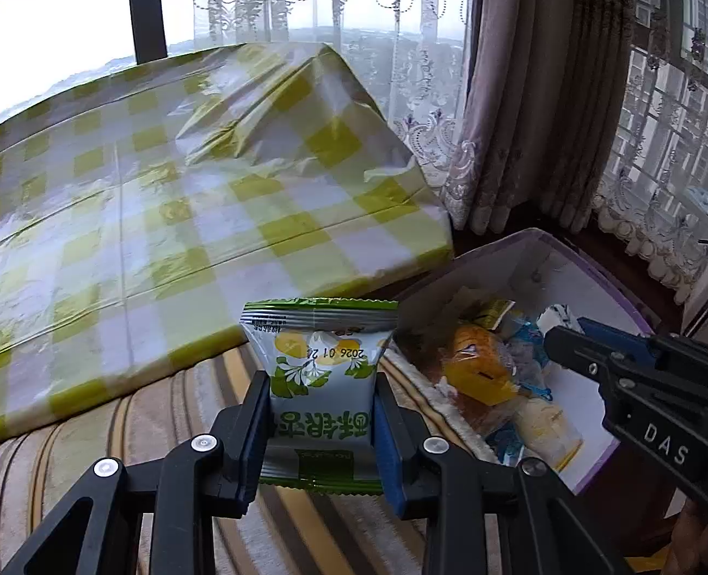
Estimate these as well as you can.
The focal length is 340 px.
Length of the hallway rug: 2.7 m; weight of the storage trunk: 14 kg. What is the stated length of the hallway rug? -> The stated length of the hallway rug is 2.7 m.
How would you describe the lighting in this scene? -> The scene is lit by daylight from the windows, which look very bright compared with the dimmer room.
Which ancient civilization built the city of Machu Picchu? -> The Inca civilization
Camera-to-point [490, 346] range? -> Around 286 mm.
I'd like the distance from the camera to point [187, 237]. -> It's about 310 mm away.
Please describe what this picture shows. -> A black gripper holds a small green and white snack packet above a striped fabric surface, with a checked plastic cloth, an open bin of packaged items and curtained windows behind it.
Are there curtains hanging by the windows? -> Yes, there are curtains hanging by the windows.
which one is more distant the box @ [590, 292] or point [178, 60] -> I think point [178, 60].
